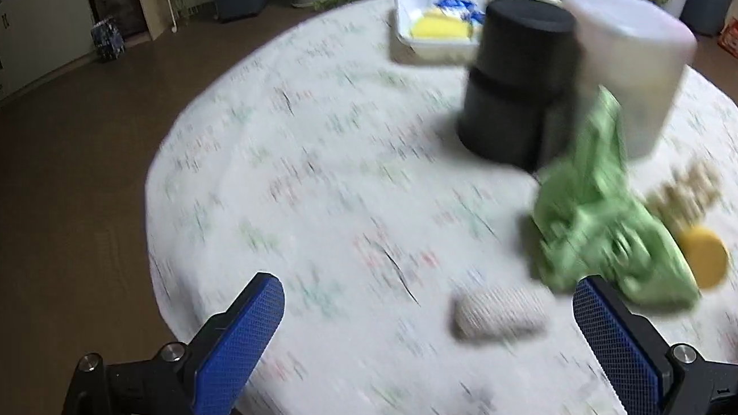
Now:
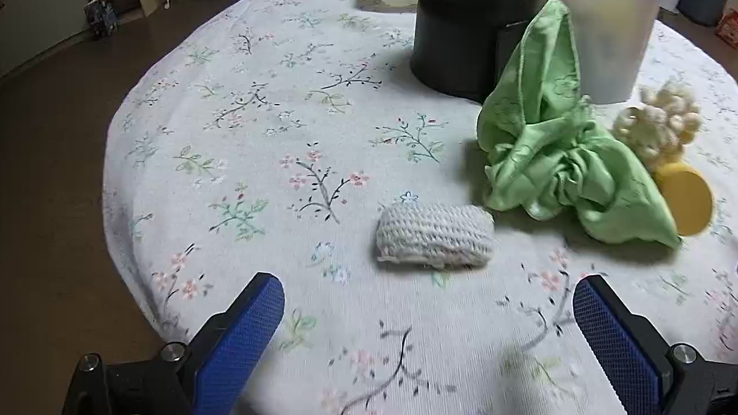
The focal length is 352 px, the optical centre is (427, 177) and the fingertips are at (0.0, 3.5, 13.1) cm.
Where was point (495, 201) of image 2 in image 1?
[556, 282]
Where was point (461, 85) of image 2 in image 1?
[508, 153]
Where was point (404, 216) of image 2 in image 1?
[484, 303]
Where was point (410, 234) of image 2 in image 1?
[490, 317]
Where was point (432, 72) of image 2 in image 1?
[481, 142]
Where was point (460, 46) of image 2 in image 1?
[509, 121]
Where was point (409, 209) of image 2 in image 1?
[487, 295]
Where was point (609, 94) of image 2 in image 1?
[636, 152]
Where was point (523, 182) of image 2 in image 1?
[579, 265]
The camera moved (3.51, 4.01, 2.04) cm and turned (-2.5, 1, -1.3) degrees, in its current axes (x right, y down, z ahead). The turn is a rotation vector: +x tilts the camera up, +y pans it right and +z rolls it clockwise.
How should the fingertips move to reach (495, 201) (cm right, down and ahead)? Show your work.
In image 1: (556, 282)
Lens distortion: too large to triangulate
Depth ≈ 16.7 cm
Right of the camera = (x - centre x) * depth / focal length = (495 - 427) * 16.7 / 352 = 3.2 cm
Down from the camera = (y - centre y) * depth / focal length = (201 - 177) * 16.7 / 352 = 1.1 cm
From the fingertips = (right, down, depth) - fingertips = (3.2, 1.1, 16.7) - (0.0, 3.5, 13.1) = (3.2, -2.4, 3.6) cm
Is that point where the fingertips would close? no
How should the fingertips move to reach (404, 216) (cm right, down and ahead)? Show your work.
In image 1: (484, 303)
Lens distortion: too large to triangulate
Depth ≈ 15.8 cm
Right of the camera = (x - centre x) * depth / focal length = (404 - 427) * 15.8 / 352 = -1.0 cm
Down from the camera = (y - centre y) * depth / focal length = (216 - 177) * 15.8 / 352 = 1.8 cm
From the fingertips = (right, down, depth) - fingertips = (-1.0, 1.8, 15.8) - (0.0, 3.5, 13.1) = (-1.0, -1.7, 2.7) cm
Is that point where the fingertips would close? no
